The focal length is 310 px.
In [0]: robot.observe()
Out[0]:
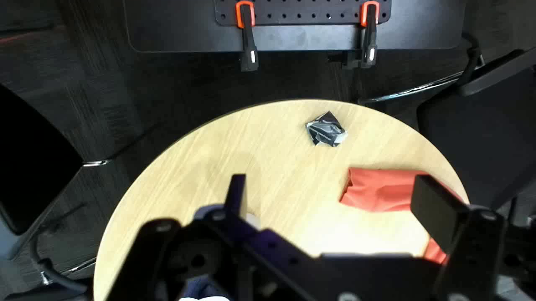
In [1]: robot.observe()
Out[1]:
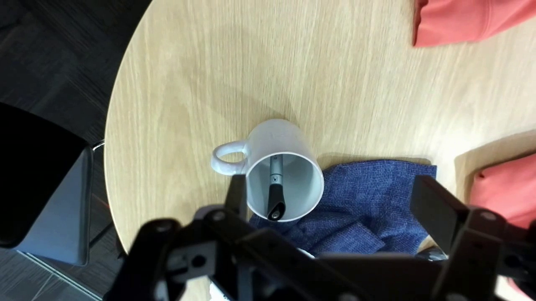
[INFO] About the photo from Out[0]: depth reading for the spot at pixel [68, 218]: 133.2cm
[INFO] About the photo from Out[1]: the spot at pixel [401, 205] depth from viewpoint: 49.3cm
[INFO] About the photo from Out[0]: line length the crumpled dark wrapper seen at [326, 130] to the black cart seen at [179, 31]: 32.9cm
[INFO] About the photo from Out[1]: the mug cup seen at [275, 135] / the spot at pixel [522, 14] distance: 33.3cm
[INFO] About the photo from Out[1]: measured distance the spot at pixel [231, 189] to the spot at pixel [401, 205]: 42.7cm
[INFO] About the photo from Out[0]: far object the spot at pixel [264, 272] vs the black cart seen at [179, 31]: the black cart seen at [179, 31]
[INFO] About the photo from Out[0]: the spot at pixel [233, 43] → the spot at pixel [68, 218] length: 121.9cm
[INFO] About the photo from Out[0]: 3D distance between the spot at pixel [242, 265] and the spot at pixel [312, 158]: 56.1cm
